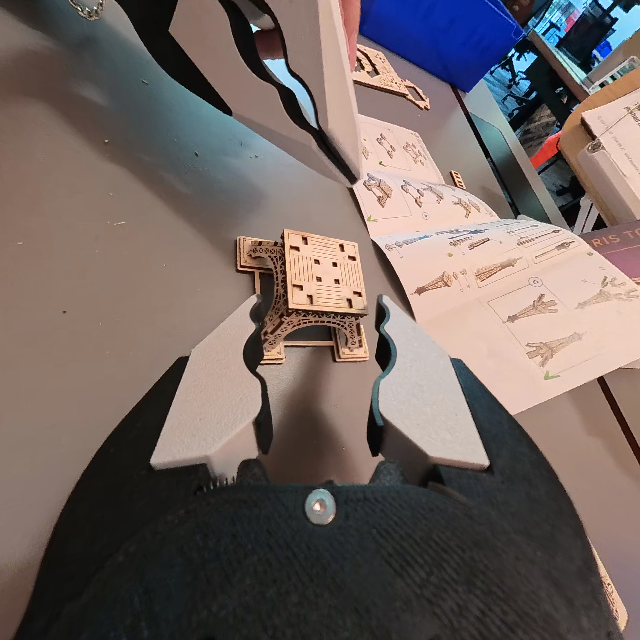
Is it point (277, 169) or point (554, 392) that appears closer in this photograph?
point (554, 392)

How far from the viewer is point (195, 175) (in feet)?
0.60

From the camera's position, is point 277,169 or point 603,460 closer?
point 277,169

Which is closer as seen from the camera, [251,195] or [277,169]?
[251,195]

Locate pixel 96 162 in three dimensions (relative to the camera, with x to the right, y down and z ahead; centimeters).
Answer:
(-12.9, -9.1, 15.6)

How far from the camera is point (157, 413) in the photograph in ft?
0.23

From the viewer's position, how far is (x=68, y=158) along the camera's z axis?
150mm

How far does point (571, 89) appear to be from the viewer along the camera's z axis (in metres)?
1.35

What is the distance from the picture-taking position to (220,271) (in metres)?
0.16

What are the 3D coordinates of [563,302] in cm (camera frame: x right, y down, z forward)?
(18.8, -1.3, 20.8)

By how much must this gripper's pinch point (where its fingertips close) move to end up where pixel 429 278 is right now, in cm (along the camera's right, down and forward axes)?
(8.9, -1.9, 6.5)

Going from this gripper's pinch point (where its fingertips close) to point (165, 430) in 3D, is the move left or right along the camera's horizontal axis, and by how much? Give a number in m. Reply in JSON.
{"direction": "left", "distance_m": 0.038}

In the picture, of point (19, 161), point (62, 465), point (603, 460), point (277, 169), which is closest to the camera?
point (62, 465)

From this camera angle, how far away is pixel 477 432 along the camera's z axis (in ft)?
0.22

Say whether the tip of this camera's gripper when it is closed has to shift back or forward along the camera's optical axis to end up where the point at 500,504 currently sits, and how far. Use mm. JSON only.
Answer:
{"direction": "back", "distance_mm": 99}

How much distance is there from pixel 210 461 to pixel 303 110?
0.640 feet

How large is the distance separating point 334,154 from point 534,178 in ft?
1.91

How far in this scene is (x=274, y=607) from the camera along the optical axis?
3.9 centimetres

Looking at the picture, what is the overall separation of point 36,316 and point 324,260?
5.26 inches

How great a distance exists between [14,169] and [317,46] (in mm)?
160

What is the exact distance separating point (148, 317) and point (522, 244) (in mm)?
284

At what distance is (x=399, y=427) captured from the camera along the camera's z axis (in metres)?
0.07

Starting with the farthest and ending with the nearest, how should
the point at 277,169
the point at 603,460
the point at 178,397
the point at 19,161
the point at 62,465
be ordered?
the point at 603,460 > the point at 277,169 > the point at 19,161 > the point at 62,465 > the point at 178,397

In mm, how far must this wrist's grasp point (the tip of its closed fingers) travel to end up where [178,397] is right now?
94

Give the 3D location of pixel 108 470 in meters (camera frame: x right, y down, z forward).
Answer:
(-0.046, 0.033, 0.059)

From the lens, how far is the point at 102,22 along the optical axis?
200 millimetres

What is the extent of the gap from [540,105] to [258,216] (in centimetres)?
281.1
